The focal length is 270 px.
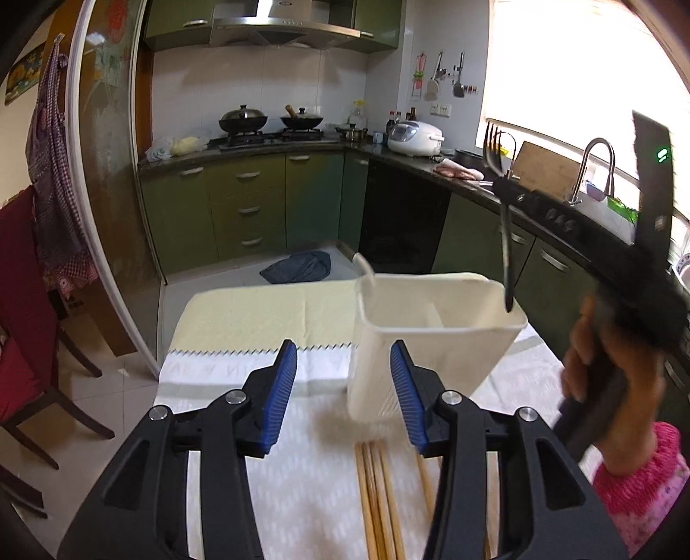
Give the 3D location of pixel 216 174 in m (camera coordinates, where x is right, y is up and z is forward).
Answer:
(-0.709, 0.612, 1.286)

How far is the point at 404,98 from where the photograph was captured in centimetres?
159.6

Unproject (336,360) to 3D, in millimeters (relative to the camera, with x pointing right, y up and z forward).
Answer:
(-8, -102, 337)

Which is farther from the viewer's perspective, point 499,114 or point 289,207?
point 289,207

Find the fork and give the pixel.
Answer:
[506,254]

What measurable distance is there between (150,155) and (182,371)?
61.71 inches

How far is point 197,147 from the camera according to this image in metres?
1.324

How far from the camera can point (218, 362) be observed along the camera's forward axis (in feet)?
1.031

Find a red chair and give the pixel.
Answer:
[26, 336]

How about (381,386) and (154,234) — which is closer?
(381,386)

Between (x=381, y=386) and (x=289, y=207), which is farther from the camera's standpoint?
(x=289, y=207)

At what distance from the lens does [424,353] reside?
18.5cm

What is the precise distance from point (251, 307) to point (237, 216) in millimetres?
1284

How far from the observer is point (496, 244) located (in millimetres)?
848

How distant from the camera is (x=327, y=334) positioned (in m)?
0.373

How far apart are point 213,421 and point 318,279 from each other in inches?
64.53

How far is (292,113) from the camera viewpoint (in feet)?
4.455

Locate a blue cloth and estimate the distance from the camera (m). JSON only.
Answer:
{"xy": [298, 267], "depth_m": 1.783}

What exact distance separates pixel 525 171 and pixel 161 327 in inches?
83.44

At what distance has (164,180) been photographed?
1138 mm

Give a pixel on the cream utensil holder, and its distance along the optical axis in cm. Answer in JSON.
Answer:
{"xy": [431, 340], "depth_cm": 17.6}
